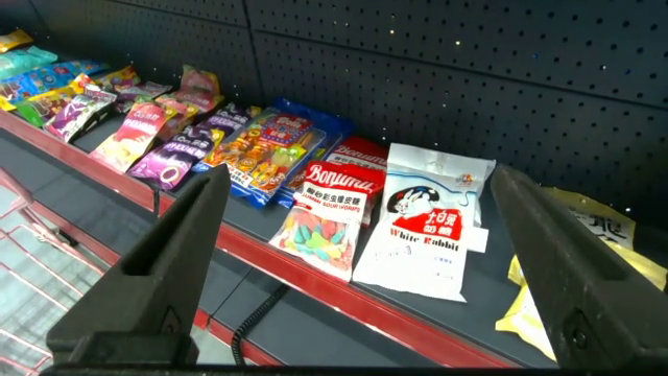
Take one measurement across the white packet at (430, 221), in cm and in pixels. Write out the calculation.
Real size ≈ 12.0 cm
Edges: (381, 211), (472, 231)
Size in pixels = √((472 − 381)² + (231 − 211)²) = 93 px
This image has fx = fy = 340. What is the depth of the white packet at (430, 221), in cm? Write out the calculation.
Distance = focal length × real size ÷ size in pixels = 340 × 12.0 ÷ 93 = 43.9 cm
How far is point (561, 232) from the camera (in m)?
0.093
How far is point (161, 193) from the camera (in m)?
0.573
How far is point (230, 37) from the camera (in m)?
0.670
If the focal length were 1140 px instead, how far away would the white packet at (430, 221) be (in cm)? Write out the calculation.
Distance = focal length × real size ÷ size in pixels = 1140 × 12.0 ÷ 93 = 147.1 cm
